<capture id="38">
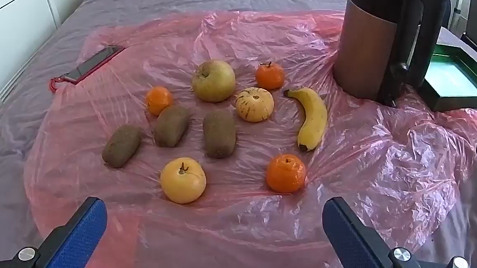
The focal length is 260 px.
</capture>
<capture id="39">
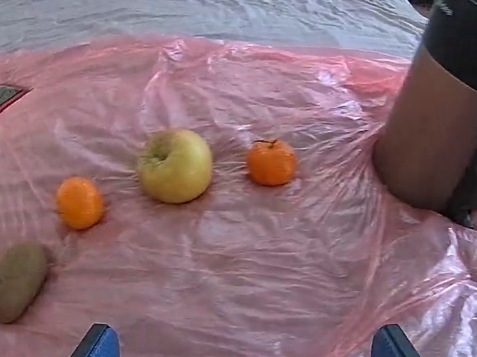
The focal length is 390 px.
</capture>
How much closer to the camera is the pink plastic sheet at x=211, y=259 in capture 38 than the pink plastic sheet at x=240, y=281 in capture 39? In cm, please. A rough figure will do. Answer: 7cm
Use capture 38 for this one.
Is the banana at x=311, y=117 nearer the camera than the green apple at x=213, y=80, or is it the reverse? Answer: the banana
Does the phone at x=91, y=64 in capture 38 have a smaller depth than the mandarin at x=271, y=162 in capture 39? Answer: no
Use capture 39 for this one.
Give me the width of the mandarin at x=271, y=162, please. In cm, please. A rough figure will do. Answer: 5cm
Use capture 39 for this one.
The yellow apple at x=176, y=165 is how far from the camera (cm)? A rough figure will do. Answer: 32cm
